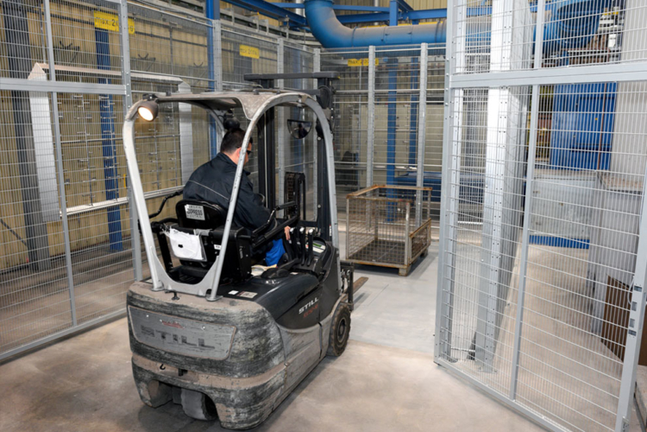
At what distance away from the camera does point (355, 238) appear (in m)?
7.36

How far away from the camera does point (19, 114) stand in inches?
239

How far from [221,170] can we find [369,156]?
5400 mm

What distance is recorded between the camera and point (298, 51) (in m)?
8.66

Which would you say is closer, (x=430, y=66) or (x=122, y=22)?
(x=122, y=22)

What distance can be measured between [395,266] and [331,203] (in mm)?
2761

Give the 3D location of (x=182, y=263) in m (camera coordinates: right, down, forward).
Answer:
(-1.02, 0.34, 3.64)

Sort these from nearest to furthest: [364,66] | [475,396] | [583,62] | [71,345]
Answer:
[583,62] < [475,396] < [71,345] < [364,66]

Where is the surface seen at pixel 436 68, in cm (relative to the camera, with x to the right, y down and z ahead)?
(200, -259, 884)

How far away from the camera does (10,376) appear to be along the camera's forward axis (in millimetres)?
4176

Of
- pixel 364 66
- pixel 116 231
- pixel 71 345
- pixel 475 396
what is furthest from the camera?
pixel 364 66

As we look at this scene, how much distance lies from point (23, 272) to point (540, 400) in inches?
236

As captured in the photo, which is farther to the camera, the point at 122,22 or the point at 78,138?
the point at 78,138

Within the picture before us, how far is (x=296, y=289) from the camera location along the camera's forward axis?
3611mm

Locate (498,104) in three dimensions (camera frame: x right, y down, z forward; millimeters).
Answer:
(1334, -847, 3830)

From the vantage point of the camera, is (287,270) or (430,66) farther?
(430,66)

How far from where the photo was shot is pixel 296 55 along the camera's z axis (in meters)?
8.56

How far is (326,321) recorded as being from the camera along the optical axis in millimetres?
4188

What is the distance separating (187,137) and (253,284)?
3547 mm

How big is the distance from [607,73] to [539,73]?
43 cm

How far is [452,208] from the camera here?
13.4 ft

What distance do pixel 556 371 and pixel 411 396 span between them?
1278 millimetres

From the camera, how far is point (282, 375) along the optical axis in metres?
3.44
